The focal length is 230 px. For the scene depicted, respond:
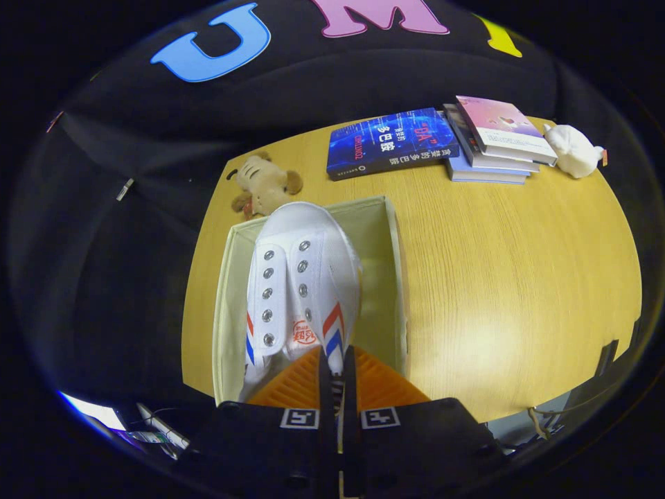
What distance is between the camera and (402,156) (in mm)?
380

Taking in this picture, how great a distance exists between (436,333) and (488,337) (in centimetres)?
8.4

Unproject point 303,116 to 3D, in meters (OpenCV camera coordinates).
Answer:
(-0.097, -0.488, 0.602)

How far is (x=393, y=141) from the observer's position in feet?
1.295

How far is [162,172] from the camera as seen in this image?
0.706 meters

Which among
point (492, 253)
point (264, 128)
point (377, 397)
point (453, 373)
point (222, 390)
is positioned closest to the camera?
point (377, 397)

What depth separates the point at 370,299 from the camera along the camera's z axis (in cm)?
33.0

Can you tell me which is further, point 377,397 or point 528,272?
point 528,272

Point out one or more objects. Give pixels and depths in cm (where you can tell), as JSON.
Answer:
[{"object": "small brown plush toy", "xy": [264, 184], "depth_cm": 46.3}, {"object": "blue book", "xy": [389, 142], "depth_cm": 39.7}, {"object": "white canvas shoe", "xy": [299, 277], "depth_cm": 14.6}, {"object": "open cream storage box", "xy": [392, 277]}, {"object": "wooden table", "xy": [514, 291], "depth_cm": 25.8}, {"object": "white plush toy", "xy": [573, 149]}]

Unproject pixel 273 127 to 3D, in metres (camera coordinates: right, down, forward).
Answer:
(-0.199, -0.474, 0.645)

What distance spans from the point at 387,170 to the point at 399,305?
0.366 meters

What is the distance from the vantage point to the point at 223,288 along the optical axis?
236 millimetres

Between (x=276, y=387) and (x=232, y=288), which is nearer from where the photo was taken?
(x=276, y=387)

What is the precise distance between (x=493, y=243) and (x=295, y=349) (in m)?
0.345

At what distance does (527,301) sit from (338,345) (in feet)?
1.044

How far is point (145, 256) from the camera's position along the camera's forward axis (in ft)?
2.221

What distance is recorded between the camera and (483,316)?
0.264m

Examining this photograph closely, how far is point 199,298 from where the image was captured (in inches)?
18.96
